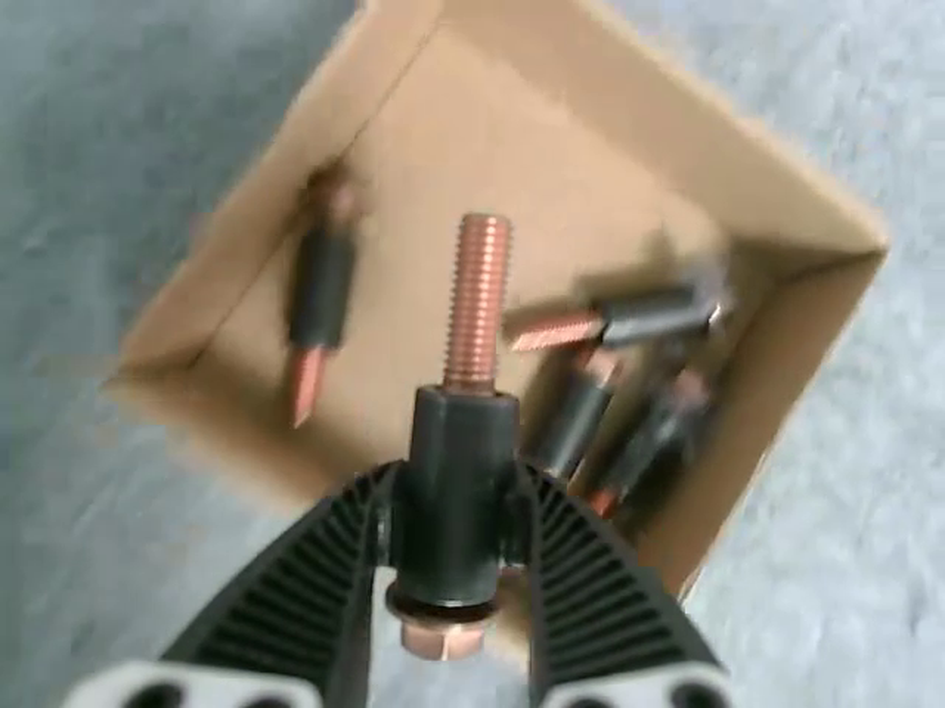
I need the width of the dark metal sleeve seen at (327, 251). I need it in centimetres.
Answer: About 1.6 centimeters
